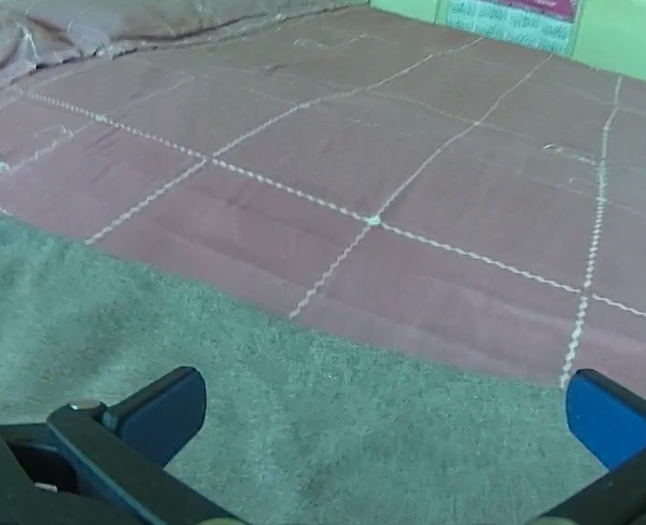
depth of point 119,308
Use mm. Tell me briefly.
Estimated at 299 millimetres.
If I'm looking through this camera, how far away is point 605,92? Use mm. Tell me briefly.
Approximately 824 millimetres.
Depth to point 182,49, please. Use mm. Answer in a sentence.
The depth is 755 millimetres.
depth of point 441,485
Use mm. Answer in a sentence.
The camera is 222 millimetres from point 441,485.
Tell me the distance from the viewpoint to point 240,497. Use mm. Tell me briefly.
Depth: 211 millimetres.
